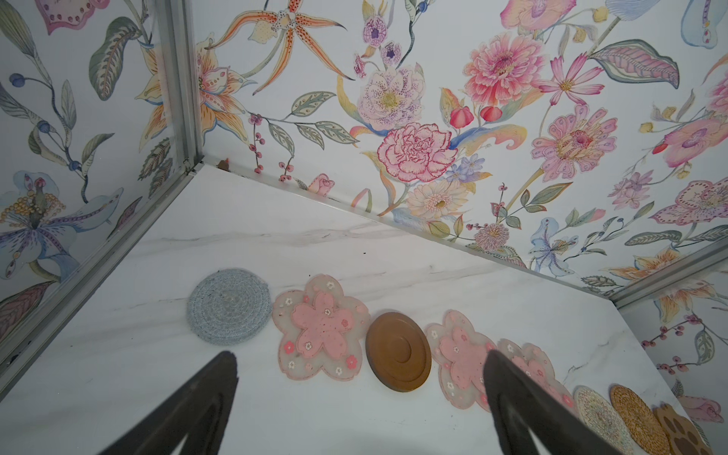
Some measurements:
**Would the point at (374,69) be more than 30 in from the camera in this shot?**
nope

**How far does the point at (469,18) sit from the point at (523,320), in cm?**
54.7 cm

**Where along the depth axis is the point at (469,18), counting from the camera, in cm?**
38.5 cm

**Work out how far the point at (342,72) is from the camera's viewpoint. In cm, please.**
44.2 cm

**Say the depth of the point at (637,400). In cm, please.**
51.4 cm

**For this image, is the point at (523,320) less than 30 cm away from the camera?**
nope

